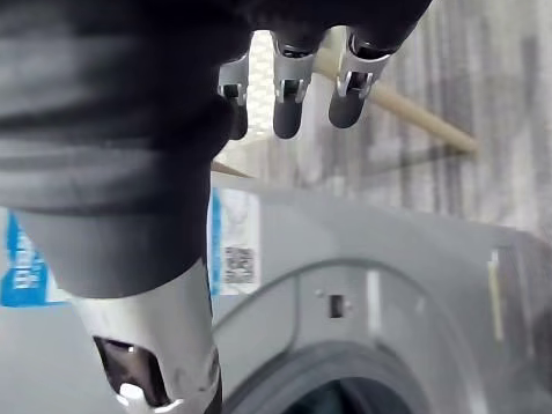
Is point (197, 265) nearer the camera than point (259, 323), or is it the reverse?
Answer: point (197, 265)
What's the depth to point (433, 44)? Use inches. Number only.
Answer: 27.5
which one is more distant point (235, 246) or point (281, 84)
Answer: point (235, 246)
How far from point (197, 265) is point (259, 323)? Use inches. Number only.
Answer: 6.8
What distance is point (140, 381) from the camera at? Use inches. Number only.
Answer: 2.6
i need the depth for point (402, 278)
Use inches. Number only.
Answer: 13.7
